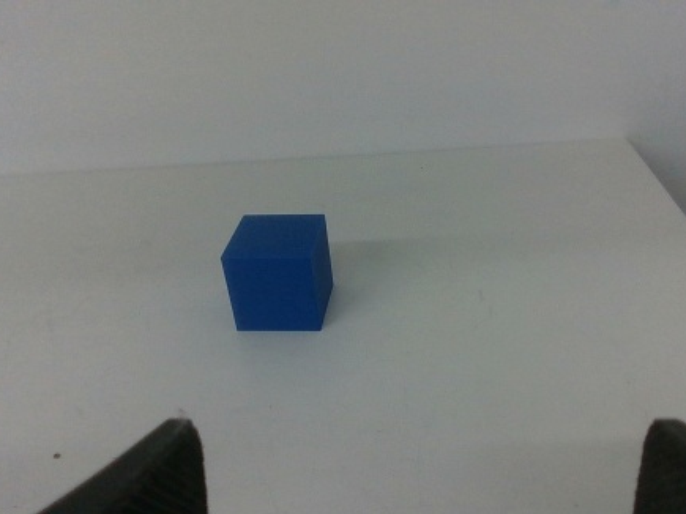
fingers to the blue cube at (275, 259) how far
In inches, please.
10.8 inches from the fingertips.
